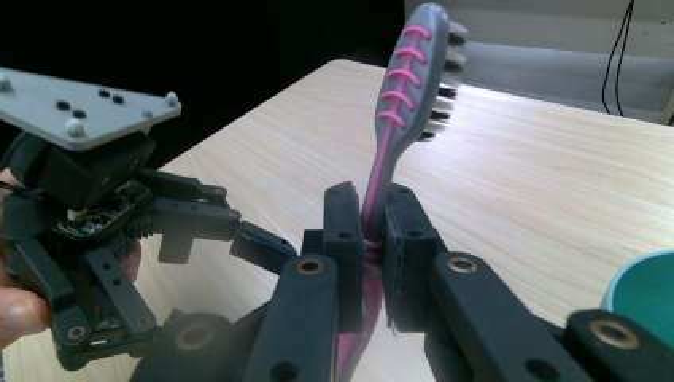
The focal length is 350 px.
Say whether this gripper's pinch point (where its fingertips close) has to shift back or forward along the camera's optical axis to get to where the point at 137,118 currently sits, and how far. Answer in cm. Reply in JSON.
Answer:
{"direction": "forward", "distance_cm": 4.0}

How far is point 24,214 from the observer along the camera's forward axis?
0.153m

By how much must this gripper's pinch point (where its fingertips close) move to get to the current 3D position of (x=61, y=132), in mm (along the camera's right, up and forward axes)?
(-111, 28, 15)

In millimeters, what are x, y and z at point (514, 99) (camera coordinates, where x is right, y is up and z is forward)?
(228, 117, 440)

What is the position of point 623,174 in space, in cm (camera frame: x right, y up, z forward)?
(26.6, 1.5, 31.8)

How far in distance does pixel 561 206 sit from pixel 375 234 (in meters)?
0.290

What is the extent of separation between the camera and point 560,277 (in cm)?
26.2

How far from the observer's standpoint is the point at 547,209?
30.9 centimetres

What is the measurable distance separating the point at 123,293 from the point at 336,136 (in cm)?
35.6

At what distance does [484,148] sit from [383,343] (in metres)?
0.244

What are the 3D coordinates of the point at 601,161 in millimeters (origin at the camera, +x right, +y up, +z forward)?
(259, 28, 335)

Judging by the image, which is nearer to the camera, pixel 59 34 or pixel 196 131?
pixel 59 34

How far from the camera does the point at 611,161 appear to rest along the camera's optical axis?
332 millimetres

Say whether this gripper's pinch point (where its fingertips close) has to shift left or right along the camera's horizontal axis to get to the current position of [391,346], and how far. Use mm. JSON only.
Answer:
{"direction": "right", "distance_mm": 32}

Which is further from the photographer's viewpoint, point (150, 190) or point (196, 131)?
point (196, 131)

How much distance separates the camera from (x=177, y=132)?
103.6 centimetres

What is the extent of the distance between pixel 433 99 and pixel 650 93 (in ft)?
5.122

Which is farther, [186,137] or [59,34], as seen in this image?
[186,137]

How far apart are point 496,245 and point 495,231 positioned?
0.015 m

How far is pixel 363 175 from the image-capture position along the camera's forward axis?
401mm

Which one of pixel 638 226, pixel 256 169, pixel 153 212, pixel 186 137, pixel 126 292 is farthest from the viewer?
pixel 186 137

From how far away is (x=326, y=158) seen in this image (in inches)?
17.32

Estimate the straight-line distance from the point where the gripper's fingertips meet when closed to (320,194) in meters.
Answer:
0.281

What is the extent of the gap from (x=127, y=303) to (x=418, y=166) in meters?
0.313

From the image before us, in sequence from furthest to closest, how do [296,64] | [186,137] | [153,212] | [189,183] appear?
[296,64], [186,137], [189,183], [153,212]

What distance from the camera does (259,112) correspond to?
57.3cm

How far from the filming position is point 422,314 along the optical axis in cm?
8.0
